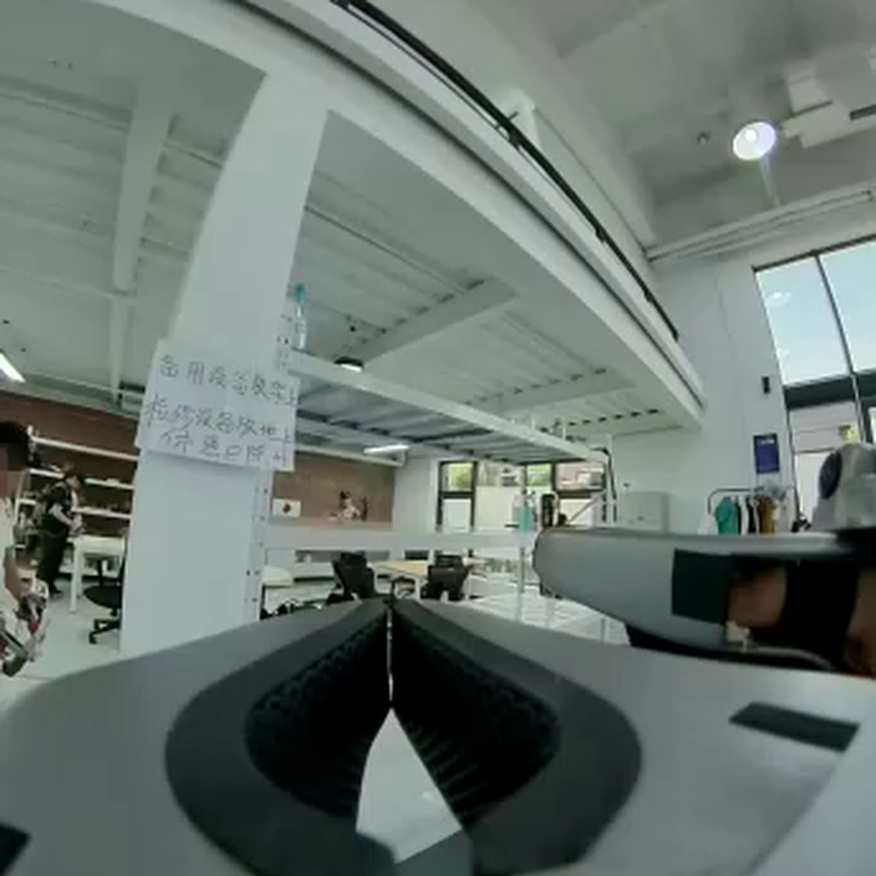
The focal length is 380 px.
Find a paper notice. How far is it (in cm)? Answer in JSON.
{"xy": [215, 406], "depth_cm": 69.2}
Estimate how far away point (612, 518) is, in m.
1.98
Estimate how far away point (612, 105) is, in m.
3.26
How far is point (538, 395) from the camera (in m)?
3.96
